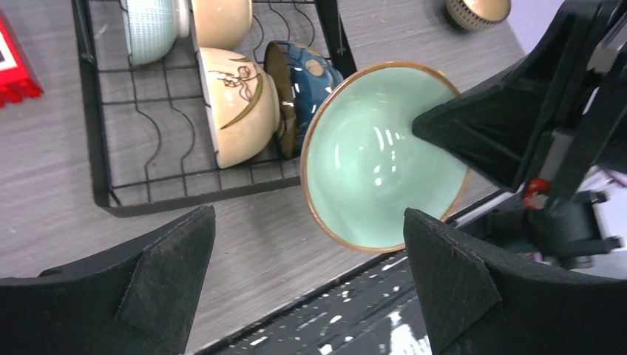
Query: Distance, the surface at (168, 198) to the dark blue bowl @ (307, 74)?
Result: 198 millimetres.
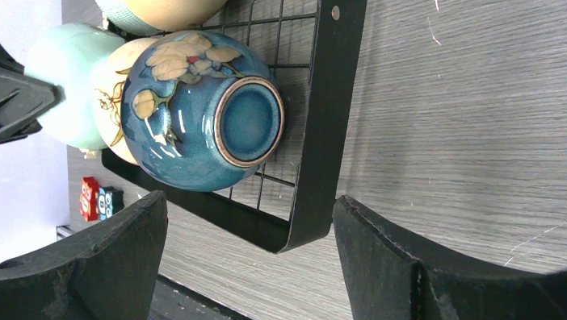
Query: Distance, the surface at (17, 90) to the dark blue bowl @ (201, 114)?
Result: 183 millimetres.
